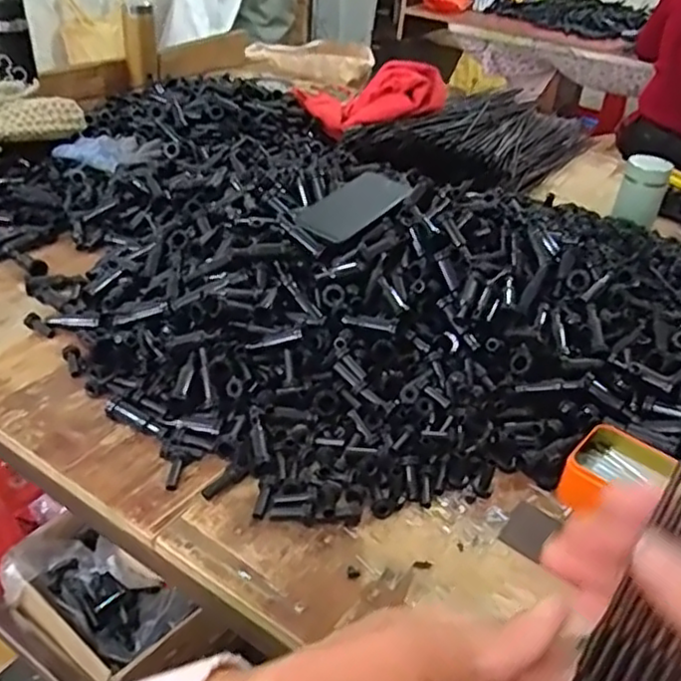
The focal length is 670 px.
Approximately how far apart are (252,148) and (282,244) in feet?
1.143

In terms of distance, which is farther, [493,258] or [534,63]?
[534,63]

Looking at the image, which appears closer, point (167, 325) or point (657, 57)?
point (167, 325)

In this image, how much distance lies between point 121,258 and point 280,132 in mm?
383

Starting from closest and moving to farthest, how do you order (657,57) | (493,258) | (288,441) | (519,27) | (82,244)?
1. (288,441)
2. (493,258)
3. (82,244)
4. (657,57)
5. (519,27)

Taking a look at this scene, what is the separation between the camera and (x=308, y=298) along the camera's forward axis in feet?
2.414

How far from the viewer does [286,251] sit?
0.746m

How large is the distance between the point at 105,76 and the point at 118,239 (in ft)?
1.924

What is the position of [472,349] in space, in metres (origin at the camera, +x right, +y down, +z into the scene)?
(0.136, 0.010, 0.696)

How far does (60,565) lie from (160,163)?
26.41 inches

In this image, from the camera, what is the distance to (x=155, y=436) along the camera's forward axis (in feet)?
2.085

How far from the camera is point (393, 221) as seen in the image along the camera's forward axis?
77.8cm

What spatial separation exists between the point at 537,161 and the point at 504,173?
7.62 inches

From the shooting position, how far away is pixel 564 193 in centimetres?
116.6

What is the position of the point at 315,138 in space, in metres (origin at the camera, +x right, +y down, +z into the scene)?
(-0.042, -0.333, 1.113)

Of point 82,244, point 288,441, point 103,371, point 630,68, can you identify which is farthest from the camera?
point 630,68

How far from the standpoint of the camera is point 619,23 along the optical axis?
7.283 feet

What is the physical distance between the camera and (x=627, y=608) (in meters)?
0.231

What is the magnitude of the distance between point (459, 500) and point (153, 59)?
1141 mm

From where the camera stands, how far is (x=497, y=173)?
1.008 meters

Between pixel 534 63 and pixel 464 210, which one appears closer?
pixel 464 210

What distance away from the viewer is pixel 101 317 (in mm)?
743

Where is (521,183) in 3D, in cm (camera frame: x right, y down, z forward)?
(29.4, -25.5, 109.5)
